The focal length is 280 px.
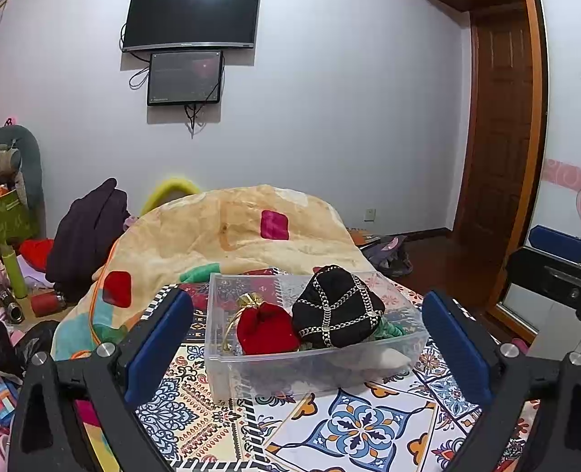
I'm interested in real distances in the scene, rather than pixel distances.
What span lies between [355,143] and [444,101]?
912 millimetres

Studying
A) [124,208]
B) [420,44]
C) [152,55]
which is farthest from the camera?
[420,44]

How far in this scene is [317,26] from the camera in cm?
131.3

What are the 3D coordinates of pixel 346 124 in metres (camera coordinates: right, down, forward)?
(0.348, -0.696, 1.621)

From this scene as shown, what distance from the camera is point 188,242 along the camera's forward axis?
2.376ft

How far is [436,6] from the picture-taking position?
140.9cm

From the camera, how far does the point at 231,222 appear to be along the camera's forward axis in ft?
2.50

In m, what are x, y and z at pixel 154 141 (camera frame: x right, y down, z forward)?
(-0.756, -0.500, 1.337)

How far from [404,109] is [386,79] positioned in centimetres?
26.0

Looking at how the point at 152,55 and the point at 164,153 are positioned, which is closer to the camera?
the point at 152,55

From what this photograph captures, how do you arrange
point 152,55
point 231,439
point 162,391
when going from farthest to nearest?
point 152,55 → point 162,391 → point 231,439

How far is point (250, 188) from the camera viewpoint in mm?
877

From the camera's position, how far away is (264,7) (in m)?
1.19

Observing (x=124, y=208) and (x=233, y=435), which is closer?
(x=233, y=435)

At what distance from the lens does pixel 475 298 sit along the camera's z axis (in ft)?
4.59

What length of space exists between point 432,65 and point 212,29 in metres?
1.59

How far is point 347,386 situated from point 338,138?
1.58 meters

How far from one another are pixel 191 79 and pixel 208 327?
4.445ft

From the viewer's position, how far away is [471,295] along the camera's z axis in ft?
4.70

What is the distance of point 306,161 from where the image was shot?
1647mm

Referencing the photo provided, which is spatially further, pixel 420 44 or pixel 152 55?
pixel 420 44

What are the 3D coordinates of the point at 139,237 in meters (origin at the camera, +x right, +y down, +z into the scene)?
(-0.431, 0.013, 0.714)

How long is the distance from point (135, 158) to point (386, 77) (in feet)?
5.41
